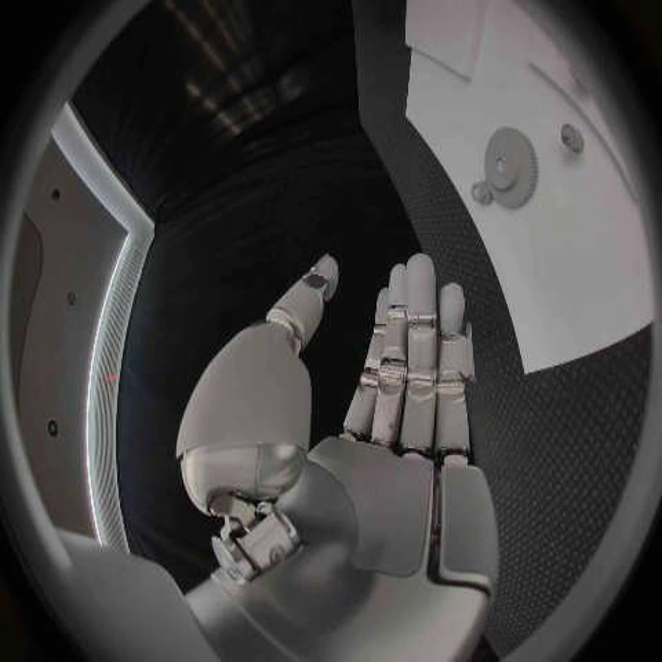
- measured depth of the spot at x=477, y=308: 20.4 centimeters.
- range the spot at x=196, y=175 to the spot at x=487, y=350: 179.1 centimeters.
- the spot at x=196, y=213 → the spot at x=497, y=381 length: 164.1 centimeters.
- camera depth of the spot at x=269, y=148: 104.6 centimeters.
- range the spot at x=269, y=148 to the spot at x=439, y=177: 134.0 centimeters.
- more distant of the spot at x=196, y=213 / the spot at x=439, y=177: The spot at x=196, y=213.
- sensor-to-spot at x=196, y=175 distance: 102.3 centimeters.
